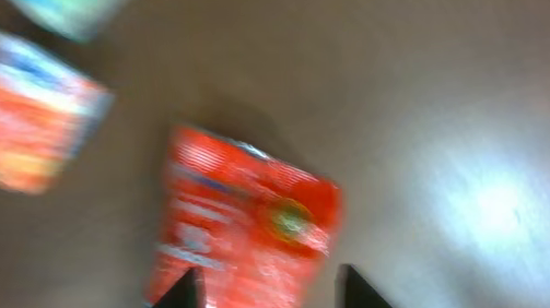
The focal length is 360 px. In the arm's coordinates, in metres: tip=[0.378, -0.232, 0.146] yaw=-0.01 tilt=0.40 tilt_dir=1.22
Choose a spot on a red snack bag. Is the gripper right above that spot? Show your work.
Red snack bag: at (254, 211)
Going straight down, the gripper lands at: (243, 198)
Offset right in the image ≈ 0.006 m
Offset up in the image ≈ -0.008 m
Image right, in the arm's axes = (cos(yaw), sin(yaw)) = (cos(-0.01), sin(-0.01)) = (1.000, -0.010)
Image up, in the arm's axes = (-sin(yaw), cos(yaw)) = (0.010, 1.000)
Move = offset right × image right + offset up × image up = 0.006 × (1.000, -0.010) + (-0.008) × (0.010, 1.000) = (0.006, -0.008) m
Goal = tip + move = (0.378, -0.232) + (0.006, -0.008) = (0.384, -0.240) m
Distance to move = √(0.006² + (-0.008)²) = 0.010 m
Lined up (within 0.02 m)? 0.010 < 0.02, so yes
